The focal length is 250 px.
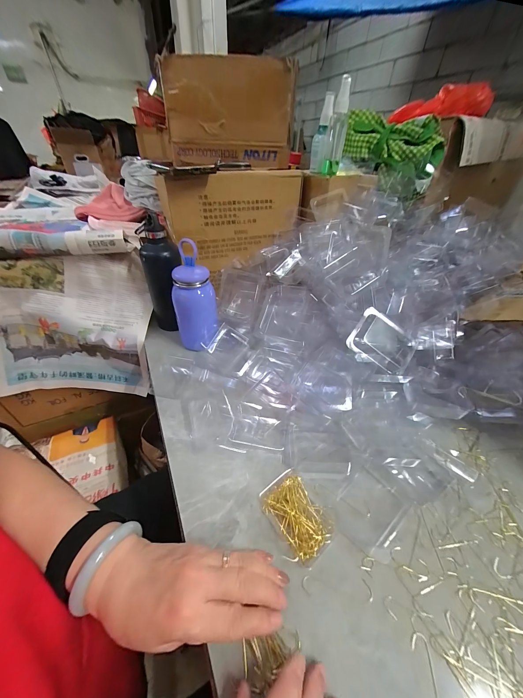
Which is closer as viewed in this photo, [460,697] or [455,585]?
[460,697]

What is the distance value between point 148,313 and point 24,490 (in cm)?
34.9

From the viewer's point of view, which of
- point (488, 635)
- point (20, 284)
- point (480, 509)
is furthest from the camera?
point (20, 284)

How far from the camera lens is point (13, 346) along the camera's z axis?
19.06 inches

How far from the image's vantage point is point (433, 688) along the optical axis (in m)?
0.18

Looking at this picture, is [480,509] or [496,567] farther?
[480,509]

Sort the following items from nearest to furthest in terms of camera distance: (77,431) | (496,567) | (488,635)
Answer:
(488,635), (496,567), (77,431)

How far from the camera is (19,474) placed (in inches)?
10.10

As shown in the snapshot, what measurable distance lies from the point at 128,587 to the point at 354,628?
190mm

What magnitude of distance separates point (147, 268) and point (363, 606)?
545mm

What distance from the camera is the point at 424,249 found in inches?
17.68

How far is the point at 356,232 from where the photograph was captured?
0.48 metres

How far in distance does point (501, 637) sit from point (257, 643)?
203mm

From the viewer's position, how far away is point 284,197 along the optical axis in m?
0.52

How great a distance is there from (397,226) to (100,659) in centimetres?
73.1

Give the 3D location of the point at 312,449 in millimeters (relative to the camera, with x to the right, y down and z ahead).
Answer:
(68, 135, 331)

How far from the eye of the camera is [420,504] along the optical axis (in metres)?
0.28

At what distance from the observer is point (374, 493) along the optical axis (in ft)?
0.95

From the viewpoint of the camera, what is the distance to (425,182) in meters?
0.50

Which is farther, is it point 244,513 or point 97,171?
point 97,171

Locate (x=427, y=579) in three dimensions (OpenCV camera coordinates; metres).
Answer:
(0.156, 0.217, 0.232)

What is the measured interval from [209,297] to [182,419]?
21.0 centimetres

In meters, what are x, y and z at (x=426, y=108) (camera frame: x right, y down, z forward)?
(0.377, -0.549, 0.562)
